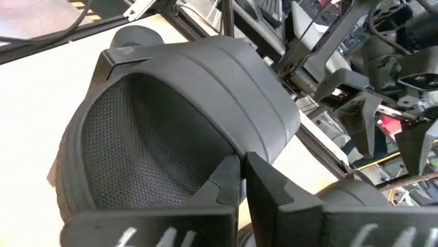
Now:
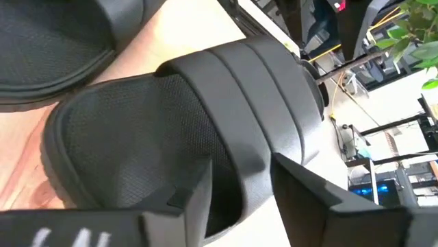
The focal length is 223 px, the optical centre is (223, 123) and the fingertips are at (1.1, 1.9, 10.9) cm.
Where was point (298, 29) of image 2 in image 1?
[364, 144]
